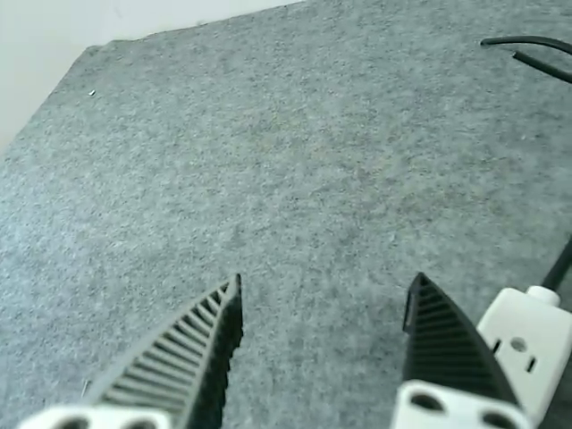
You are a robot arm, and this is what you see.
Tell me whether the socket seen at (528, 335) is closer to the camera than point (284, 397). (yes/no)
Yes

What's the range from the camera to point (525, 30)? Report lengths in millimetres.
Roughly 271 millimetres.

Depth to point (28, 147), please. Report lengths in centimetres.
Approximately 40.0 centimetres.

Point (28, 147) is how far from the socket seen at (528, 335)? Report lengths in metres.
That's roughly 0.439 metres.

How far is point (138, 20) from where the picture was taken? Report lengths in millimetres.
Roughly 475 millimetres from the viewpoint.

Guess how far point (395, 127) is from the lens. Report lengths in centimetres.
Somewhere near 25.8 centimetres.

